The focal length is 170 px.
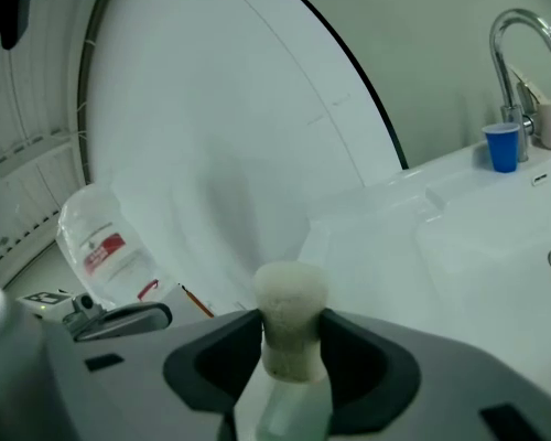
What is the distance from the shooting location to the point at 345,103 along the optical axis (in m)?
0.300

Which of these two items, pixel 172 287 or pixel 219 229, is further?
pixel 219 229

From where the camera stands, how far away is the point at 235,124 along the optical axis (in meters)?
0.447

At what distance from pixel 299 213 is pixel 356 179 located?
192 mm

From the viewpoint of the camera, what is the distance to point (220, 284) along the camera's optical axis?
1.052 metres

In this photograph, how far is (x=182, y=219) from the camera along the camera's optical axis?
2.825ft

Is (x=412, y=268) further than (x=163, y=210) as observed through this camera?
No

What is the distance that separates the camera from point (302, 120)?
0.363 m

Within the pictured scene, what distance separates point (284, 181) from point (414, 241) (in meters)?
0.349

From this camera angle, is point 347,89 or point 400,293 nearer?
point 400,293

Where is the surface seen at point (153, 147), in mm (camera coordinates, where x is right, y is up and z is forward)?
(-593, 361, 686)

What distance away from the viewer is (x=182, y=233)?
3.089 ft

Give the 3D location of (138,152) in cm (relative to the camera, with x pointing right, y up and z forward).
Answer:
(-79.1, 39.7, 78.5)

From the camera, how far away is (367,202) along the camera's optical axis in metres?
0.350

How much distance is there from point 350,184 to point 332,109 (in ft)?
0.590

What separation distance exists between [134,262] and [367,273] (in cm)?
75.0

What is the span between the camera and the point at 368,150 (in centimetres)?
32.6

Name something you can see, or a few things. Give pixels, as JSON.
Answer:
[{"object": "pale green soap dish", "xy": [292, 425]}, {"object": "chrome faucet", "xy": [500, 57]}, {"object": "blue cup", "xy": [501, 148]}]
